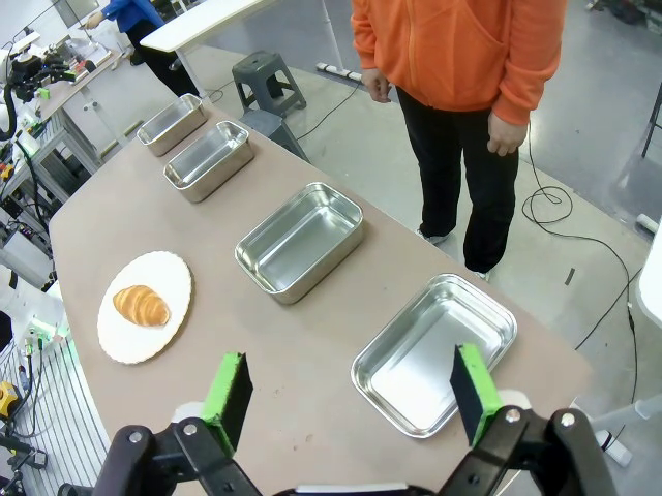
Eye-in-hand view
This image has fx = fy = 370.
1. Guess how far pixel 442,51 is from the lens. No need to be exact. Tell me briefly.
Looks like 0.60 metres.
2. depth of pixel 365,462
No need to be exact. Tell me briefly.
Roughly 0.40 metres.
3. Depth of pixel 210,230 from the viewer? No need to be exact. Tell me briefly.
Maybe 0.67 metres.
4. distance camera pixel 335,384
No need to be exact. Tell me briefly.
About 0.47 metres.
